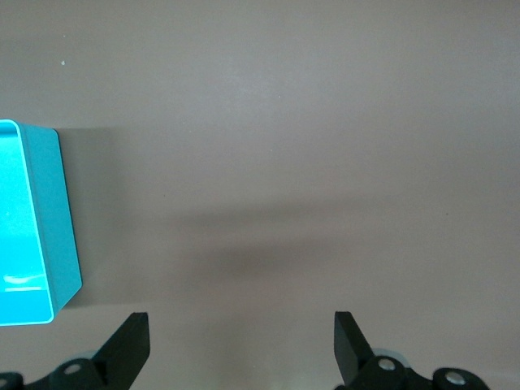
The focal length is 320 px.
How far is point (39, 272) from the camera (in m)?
0.588
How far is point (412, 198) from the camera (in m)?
0.566
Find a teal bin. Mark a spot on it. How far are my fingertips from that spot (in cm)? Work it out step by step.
Where the fingertips would meet: at (242, 317), depth ≈ 16.4 cm
Teal bin: at (28, 231), depth ≈ 57.0 cm
Ahead = object depth - fingertip depth = 57.0 - 16.4 = 40.6 cm
Right of the fingertips ≈ -41.8 cm
Down from the fingertips ≈ -0.1 cm
Distance = √(ahead² + right² + down²) = √(40.6² + (-41.8)² + (-0.1)²) = 58.3 cm
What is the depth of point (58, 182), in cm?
53.3
